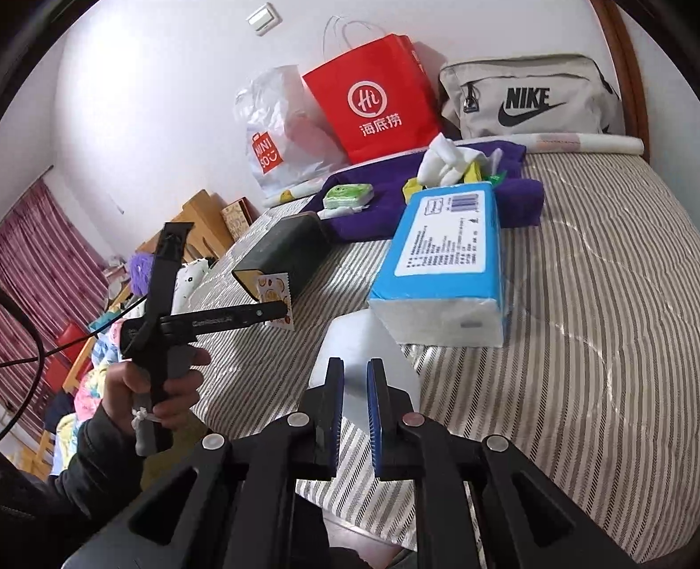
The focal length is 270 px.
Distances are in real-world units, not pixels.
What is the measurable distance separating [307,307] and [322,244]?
10.2 cm

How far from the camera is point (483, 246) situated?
0.172m

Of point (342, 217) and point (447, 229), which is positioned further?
point (342, 217)

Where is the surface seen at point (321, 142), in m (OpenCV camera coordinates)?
(-0.069, -0.340, 0.592)

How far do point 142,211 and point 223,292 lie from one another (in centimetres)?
157.9

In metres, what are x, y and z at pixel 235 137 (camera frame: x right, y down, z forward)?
(-0.398, -0.513, 0.793)

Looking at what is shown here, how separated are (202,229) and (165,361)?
1.050 m

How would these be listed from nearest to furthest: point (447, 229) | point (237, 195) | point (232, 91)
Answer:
point (447, 229)
point (232, 91)
point (237, 195)

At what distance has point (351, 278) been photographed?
321 mm

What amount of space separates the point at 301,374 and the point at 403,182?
355mm

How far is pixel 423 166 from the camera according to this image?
310 millimetres

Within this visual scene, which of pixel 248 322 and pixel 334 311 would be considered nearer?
pixel 248 322

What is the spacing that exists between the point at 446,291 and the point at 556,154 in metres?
0.401

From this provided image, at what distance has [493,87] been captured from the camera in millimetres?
343

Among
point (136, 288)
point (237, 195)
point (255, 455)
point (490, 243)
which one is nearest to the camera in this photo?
point (255, 455)

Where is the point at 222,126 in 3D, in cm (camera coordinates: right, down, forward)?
(-44.7, -55.9, 77.2)

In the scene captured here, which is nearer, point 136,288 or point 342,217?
point 342,217

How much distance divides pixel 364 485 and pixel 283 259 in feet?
0.841

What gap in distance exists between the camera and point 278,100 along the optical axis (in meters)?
0.517

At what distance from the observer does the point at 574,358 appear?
0.138m

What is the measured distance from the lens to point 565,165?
29.7 centimetres

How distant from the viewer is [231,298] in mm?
431

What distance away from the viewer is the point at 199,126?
2.610 feet
